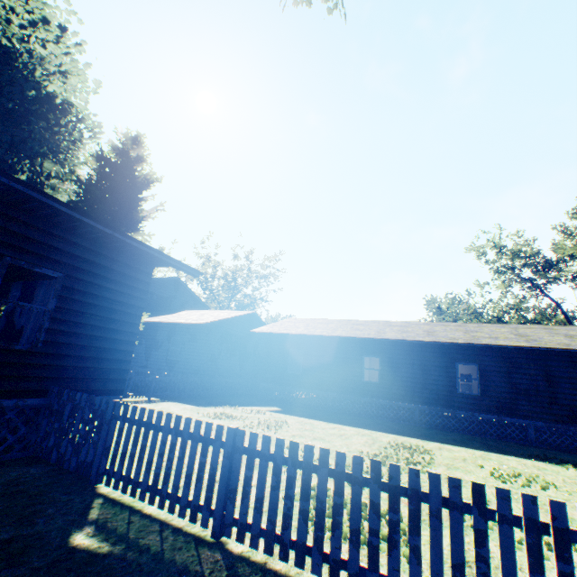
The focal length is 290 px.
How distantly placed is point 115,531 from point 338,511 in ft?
9.04

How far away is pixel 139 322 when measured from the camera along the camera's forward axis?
7.70m

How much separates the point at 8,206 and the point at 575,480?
15.5m

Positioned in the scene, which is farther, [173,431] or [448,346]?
[448,346]

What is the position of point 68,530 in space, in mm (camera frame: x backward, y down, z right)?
(-3465, 2907, -2637)

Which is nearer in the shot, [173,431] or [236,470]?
[236,470]

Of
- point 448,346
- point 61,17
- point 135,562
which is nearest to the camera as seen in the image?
point 135,562

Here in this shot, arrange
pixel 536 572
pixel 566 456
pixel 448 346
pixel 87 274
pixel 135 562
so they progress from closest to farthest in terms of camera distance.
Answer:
pixel 536 572 → pixel 135 562 → pixel 87 274 → pixel 566 456 → pixel 448 346

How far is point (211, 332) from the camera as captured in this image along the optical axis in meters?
20.8

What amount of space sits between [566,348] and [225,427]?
15302 millimetres

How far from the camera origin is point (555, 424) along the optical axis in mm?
13500

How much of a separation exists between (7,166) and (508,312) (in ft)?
159

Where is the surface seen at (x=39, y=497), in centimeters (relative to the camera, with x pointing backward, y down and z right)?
(-413, 299, -357)

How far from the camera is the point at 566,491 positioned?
7180 mm

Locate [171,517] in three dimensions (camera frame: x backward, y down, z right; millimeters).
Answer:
(-3990, 3173, -1615)

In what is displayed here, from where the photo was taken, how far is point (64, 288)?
611 cm

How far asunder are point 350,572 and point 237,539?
4.51ft

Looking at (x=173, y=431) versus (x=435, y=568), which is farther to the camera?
(x=173, y=431)

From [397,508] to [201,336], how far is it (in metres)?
18.9

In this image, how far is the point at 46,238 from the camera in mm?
5828

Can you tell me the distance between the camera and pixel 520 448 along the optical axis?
1250cm

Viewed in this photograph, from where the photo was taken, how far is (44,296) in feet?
32.1

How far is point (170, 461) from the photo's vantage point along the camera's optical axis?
165 inches
